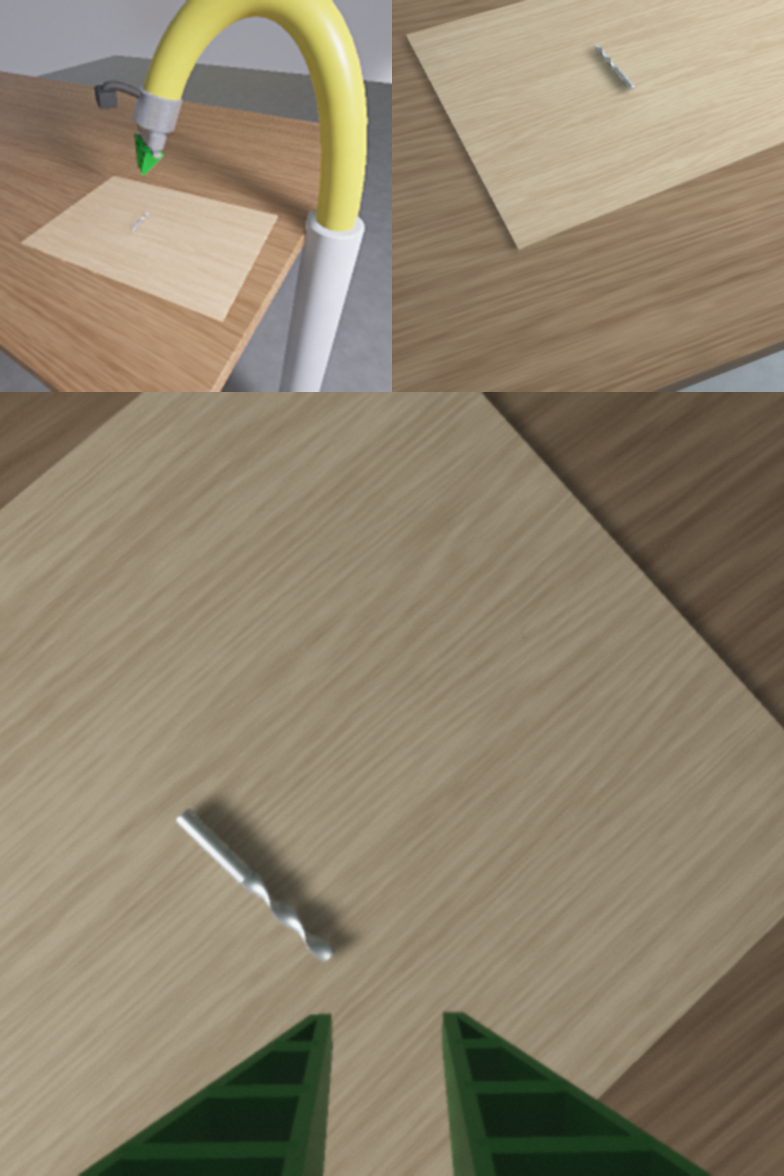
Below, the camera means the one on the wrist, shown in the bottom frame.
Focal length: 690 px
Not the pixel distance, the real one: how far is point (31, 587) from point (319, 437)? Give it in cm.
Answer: 9.9 cm.
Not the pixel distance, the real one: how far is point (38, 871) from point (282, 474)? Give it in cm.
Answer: 14.1 cm.
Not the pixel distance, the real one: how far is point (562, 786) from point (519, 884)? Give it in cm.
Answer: 3.3 cm.
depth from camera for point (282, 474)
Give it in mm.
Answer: 213 mm.
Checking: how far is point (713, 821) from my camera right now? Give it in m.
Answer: 0.216 m.
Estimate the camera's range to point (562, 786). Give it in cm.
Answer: 21.4 cm.
